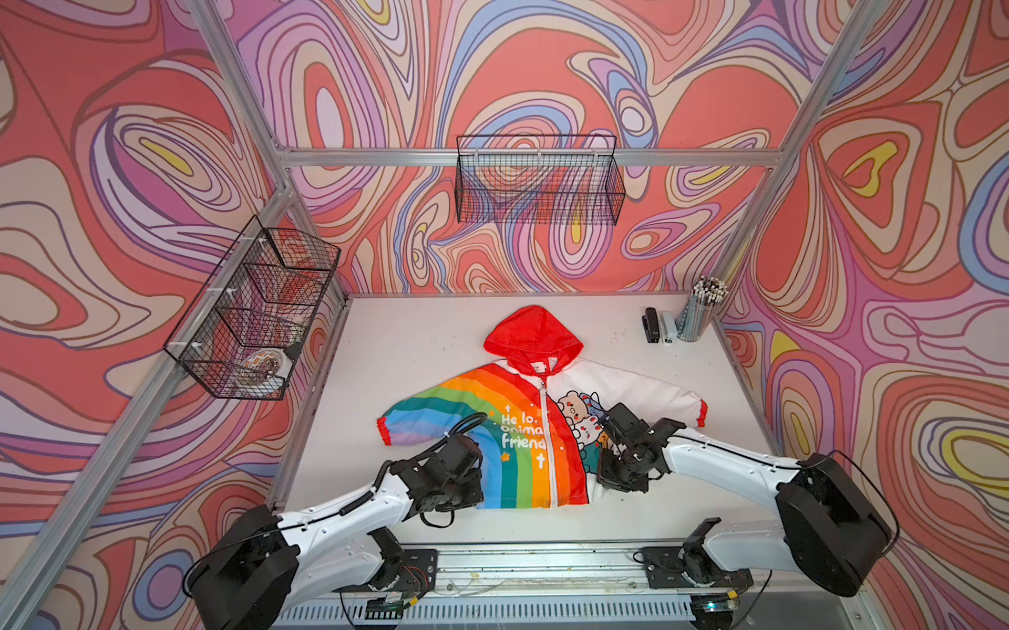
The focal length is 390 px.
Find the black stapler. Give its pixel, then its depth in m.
(650, 320), 1.114 m
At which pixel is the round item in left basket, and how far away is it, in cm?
(267, 367), 72.0 cm
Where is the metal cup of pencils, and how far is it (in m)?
(692, 317), 1.047 m
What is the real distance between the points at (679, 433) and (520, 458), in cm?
37.5
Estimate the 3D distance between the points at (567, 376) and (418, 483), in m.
0.528
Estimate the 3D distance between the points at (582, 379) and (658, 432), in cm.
37.9
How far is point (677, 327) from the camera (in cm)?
109.3
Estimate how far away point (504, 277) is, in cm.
122.2
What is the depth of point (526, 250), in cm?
114.9
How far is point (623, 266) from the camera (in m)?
1.185
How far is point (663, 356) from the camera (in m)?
1.086
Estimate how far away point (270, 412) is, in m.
0.911
